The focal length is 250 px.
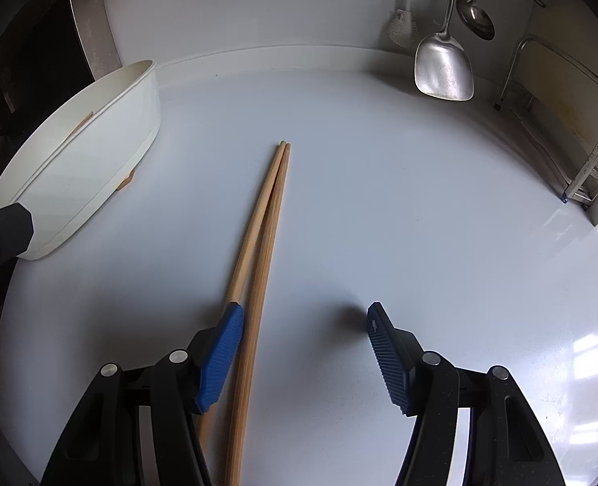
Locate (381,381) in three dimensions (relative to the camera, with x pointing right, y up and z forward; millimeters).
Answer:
(40, -68, 104)

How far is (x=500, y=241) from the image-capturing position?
14.3 centimetres

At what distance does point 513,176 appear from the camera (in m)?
0.183

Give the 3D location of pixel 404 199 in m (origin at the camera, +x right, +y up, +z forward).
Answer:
(0.075, 0.031, 0.165)

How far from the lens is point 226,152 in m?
0.200

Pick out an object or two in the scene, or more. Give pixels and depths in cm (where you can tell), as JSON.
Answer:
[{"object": "white countertop", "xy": [385, 201], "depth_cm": 16.4}, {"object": "metal spatula", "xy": [444, 70], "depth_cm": 21.9}, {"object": "ladle", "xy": [476, 17]}]

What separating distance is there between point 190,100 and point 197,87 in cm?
5.1

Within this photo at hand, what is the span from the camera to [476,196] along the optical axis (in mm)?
166

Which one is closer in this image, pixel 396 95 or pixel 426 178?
pixel 426 178

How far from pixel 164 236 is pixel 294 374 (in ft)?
0.405

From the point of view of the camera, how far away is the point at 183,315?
12.6 centimetres

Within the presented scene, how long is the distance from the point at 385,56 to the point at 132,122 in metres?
0.345

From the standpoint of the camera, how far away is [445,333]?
11.4 centimetres

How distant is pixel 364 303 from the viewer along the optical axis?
0.127 m

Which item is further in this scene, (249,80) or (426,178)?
(249,80)

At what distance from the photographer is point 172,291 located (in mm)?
134

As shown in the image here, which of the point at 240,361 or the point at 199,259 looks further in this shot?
the point at 199,259

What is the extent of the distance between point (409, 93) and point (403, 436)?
0.360m
